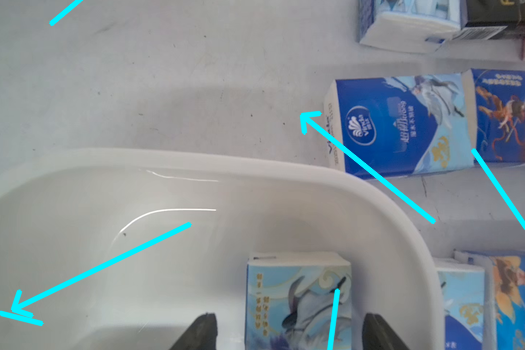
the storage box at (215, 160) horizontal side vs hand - left
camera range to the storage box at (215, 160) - 8 cm
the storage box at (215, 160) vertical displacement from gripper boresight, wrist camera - up 6 cm
